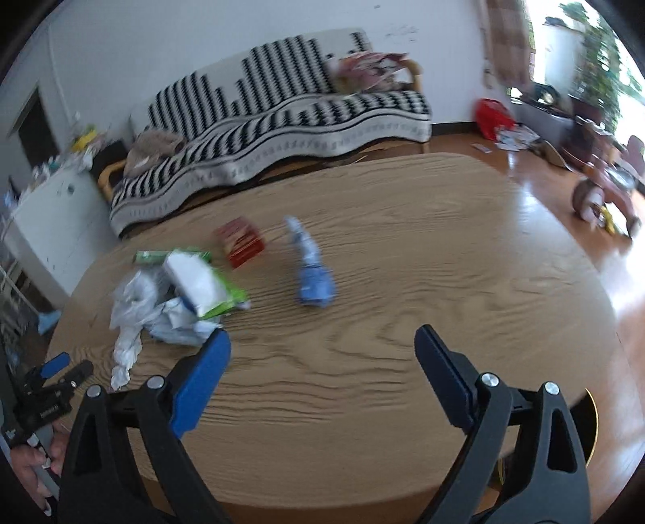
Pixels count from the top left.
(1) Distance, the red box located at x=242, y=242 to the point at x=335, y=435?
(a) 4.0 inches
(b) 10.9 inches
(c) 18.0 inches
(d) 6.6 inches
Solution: b
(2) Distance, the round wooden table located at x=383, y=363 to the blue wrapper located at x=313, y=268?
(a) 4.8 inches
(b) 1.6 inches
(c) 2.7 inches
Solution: a
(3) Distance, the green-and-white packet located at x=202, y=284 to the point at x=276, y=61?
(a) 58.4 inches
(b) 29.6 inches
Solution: a
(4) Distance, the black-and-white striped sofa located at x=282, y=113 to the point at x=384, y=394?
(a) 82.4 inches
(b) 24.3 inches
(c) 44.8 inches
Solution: c
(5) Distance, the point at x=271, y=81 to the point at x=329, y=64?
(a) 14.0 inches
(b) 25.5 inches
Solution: a
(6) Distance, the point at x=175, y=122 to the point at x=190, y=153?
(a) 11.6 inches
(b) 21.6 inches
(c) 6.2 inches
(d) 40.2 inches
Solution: b
